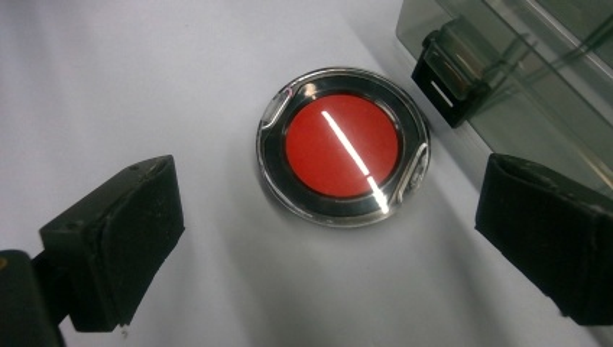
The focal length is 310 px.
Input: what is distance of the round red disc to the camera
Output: 11.1 centimeters
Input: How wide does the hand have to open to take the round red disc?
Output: 3.9 centimeters
